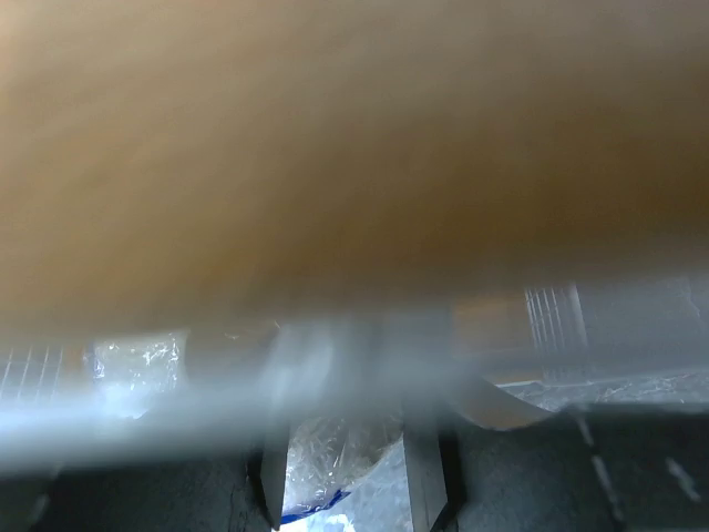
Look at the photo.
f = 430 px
Prompt: Between the spot at pixel (462, 420) and the spot at pixel (96, 505), which is further from where the shot was taken?
A. the spot at pixel (96, 505)
B. the spot at pixel (462, 420)
Response: B

Prompt: depth of the spot at pixel (396, 458)
A. 24.3 cm
B. 11.7 cm
Response: A

Prompt: How far is the spot at pixel (425, 467) away from the spot at pixel (269, 486)?
A. 5.4 cm
B. 3.4 cm
C. 2.1 cm
Response: B

